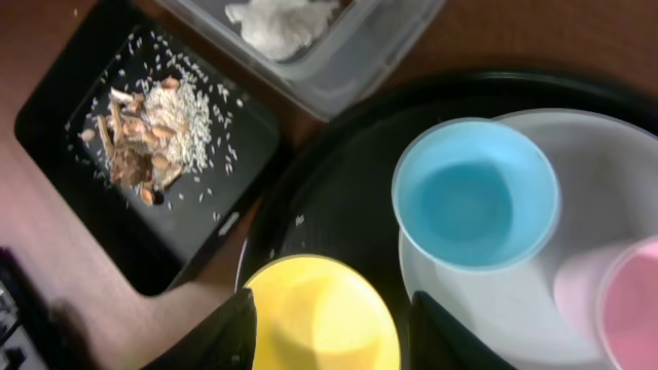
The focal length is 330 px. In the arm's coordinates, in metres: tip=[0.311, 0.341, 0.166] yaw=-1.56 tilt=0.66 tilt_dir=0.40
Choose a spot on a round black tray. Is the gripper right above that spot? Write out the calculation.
Round black tray: pixel (325, 216)
Spot straight below the gripper: (390, 266)
Offset right in the picture: about -0.053 m
Offset up in the picture: about 0.040 m
Picture right, in the arm's axes = (cos(yaw), sin(yaw)) = (cos(-1.56), sin(-1.56)) = (0.011, -1.000)
Picture up, in the arm's axes = (-sin(yaw), cos(yaw)) = (1.000, 0.011)
Move = offset right * picture right + offset up * picture up = -0.053 * (0.011, -1.000) + 0.040 * (1.000, 0.011) = (0.039, 0.053) m
Target = tip + move = (0.311, 0.341) + (0.039, 0.053) = (0.350, 0.394) m
Distance to move = sqrt(0.039^2 + 0.053^2) = 0.066 m
Lined up (within 0.02 m)? 0.066 >= 0.02, so no
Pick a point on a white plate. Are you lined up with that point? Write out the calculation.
White plate: pixel (601, 153)
Spot straight below the gripper: (390, 266)
Offset right in the picture: about 0.146 m
Offset up in the picture: about 0.078 m
Picture right, in the arm's axes = (cos(yaw), sin(yaw)) = (cos(-1.56), sin(-1.56)) = (0.011, -1.000)
Picture up, in the arm's axes = (-sin(yaw), cos(yaw)) = (1.000, 0.011)
Move = offset right * picture right + offset up * picture up = 0.146 * (0.011, -1.000) + 0.078 * (1.000, 0.011) = (0.080, -0.145) m
Target = tip + move = (0.311, 0.341) + (0.080, -0.145) = (0.391, 0.196) m
Distance to move = sqrt(0.080^2 + (-0.145)^2) = 0.166 m
Lined up (within 0.02 m)? 0.166 >= 0.02, so no
